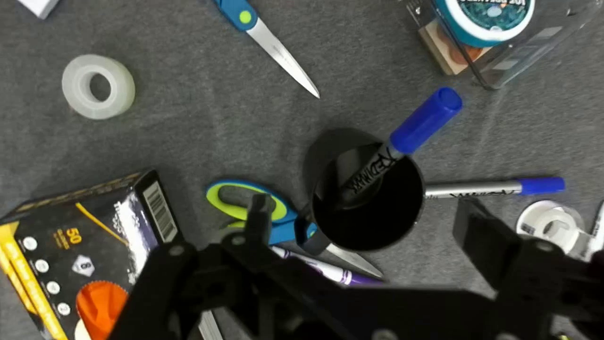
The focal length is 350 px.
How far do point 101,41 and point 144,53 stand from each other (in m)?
0.037

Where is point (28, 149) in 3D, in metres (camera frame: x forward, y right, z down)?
(0.322, -0.254, -0.021)

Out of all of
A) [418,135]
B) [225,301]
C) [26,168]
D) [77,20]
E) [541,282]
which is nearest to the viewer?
[541,282]

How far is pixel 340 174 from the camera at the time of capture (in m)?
0.320

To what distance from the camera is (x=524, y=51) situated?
10.73 inches

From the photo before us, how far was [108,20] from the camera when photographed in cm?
30.0

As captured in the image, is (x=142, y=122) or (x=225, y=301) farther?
(x=142, y=122)

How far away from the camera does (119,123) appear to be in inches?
12.72

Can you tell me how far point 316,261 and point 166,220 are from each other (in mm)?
154

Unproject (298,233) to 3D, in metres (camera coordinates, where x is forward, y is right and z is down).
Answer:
(0.288, -0.003, 0.052)

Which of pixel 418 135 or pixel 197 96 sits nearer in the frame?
pixel 418 135

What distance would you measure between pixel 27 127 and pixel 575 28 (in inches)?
18.17

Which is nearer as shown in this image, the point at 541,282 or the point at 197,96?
the point at 541,282

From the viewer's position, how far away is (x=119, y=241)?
0.946 ft

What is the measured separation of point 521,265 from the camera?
0.098 metres

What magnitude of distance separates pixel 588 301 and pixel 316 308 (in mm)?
94

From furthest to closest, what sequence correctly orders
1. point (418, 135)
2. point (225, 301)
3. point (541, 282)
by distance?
point (418, 135) → point (225, 301) → point (541, 282)

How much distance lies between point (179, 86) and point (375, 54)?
0.604 ft

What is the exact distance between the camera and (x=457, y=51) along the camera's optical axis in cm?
29.0

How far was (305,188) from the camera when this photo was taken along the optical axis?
34.8 centimetres

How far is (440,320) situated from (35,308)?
1.144 feet

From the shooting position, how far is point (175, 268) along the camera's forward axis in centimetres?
10.1

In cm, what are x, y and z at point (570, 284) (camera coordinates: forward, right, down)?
(11.0, 8.5, 3.6)
